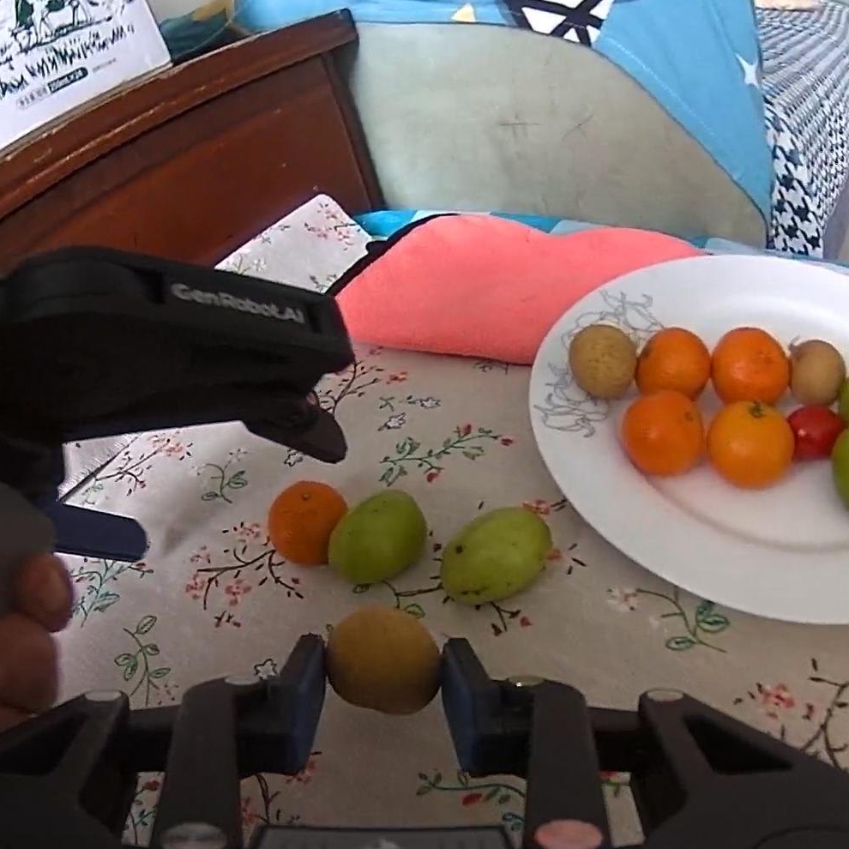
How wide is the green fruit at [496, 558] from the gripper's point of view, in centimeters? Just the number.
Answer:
2.6
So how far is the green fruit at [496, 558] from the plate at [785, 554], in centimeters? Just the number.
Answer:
9.6
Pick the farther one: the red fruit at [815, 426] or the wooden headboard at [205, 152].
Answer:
wooden headboard
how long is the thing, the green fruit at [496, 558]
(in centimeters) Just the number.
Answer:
3.9
